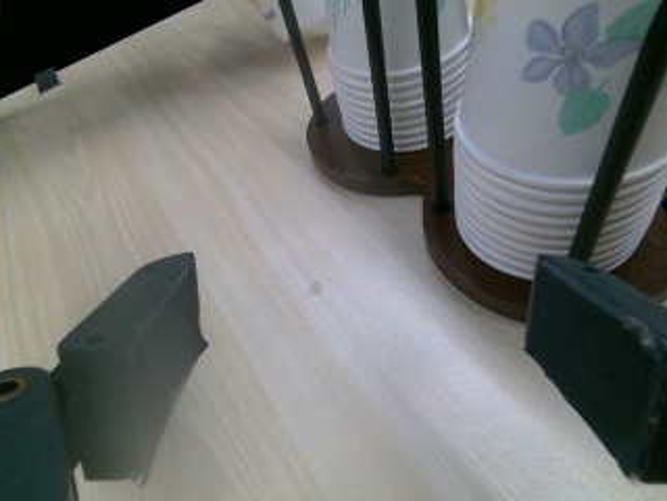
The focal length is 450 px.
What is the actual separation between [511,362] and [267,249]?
12.5 cm

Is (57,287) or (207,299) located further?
(57,287)

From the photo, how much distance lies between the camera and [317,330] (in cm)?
19.6

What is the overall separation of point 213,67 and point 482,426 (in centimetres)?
34.0

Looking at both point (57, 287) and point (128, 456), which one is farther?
point (57, 287)

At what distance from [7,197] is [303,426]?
0.288m

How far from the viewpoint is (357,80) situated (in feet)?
0.705

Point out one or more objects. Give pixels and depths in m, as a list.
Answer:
- stacks (565, 134): 0.127 m

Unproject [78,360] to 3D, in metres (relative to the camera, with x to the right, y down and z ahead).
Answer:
(-0.036, 0.016, 0.063)

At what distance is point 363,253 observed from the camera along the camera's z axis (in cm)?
21.7

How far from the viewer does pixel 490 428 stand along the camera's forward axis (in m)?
0.157

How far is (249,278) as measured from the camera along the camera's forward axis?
0.729 ft

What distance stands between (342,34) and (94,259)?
0.182 meters

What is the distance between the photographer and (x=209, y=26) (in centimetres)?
43.4

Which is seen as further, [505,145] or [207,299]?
[207,299]

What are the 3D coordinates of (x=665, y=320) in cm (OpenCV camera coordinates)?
(5.1, 1.1, 7.0)

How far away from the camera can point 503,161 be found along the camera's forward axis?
145 millimetres

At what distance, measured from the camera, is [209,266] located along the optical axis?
23.3 centimetres
